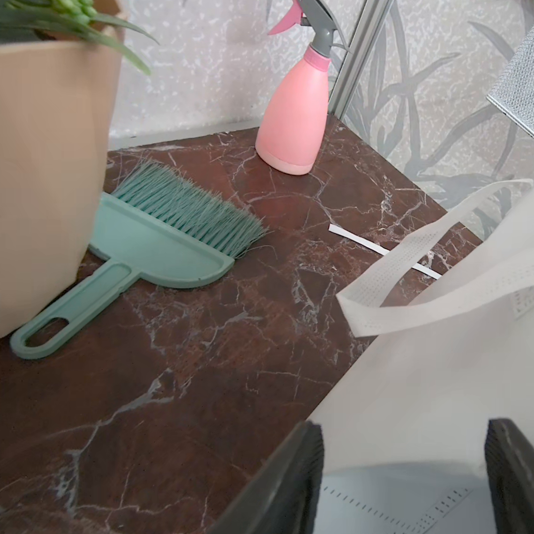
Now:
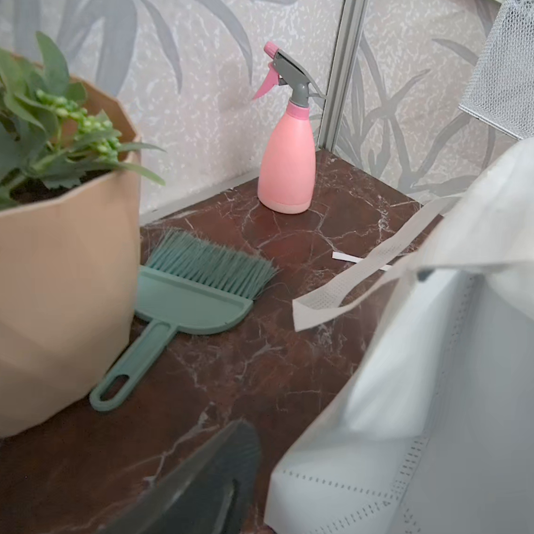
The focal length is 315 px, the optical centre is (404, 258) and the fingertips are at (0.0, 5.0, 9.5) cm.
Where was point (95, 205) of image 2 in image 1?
[47, 80]
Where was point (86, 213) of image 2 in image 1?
[32, 87]
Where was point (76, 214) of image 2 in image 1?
[13, 81]
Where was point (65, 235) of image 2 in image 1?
out of view
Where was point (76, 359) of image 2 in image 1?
out of view
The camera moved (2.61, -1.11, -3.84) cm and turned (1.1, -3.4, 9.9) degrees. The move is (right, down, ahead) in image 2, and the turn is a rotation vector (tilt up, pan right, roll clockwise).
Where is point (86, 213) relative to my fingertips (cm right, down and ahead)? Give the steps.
Match in image 1: (32, 87)
Lens distortion: small, but non-square pixels can throw off triangulation
Depth by eye ≈ 16.3 cm
Right of the camera = (x − centre x) × depth / focal length = (86 − 404) × 16.3 / 315 = -16.5 cm
Down from the camera = (y − centre y) × depth / focal length = (213 − 258) × 16.3 / 315 = -2.3 cm
From the fingertips = (right, down, depth) − fingertips = (-16.5, -2.3, 16.3) − (0.0, 5.0, 9.5) = (-16.5, -7.3, 6.8) cm
Between the fingers? no
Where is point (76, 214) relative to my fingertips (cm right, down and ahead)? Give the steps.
Match in image 1: (13, 81)
Lens distortion: small, but non-square pixels can throw off triangulation
Depth by eye ≈ 15.8 cm
Right of the camera = (x − centre x) × depth / focal length = (76 − 404) × 15.8 / 315 = -16.5 cm
Down from the camera = (y − centre y) × depth / focal length = (214 − 258) × 15.8 / 315 = -2.2 cm
From the fingertips = (right, down, depth) − fingertips = (-16.5, -2.2, 15.8) − (0.0, 5.0, 9.5) = (-16.5, -7.2, 6.3) cm
Between the fingers? no
